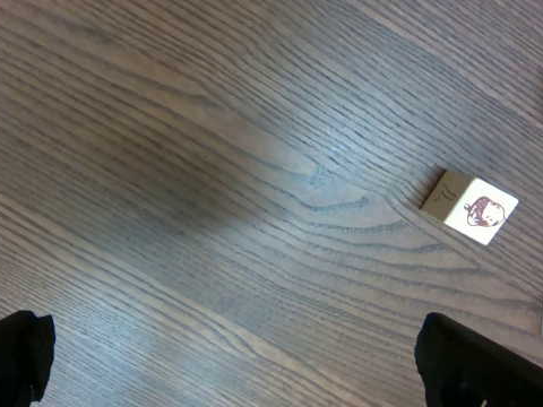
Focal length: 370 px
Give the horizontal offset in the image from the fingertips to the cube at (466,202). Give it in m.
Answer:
0.139 m to the right
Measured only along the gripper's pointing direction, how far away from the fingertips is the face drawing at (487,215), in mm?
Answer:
112 mm
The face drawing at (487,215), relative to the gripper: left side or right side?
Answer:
Right
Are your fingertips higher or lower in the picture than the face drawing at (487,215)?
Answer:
Lower
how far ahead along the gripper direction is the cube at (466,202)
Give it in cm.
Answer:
11.5 cm
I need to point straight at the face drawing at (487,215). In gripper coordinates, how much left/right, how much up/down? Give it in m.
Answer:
0.151 m to the right; 0.024 m down
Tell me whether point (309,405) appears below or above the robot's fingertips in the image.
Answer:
Below
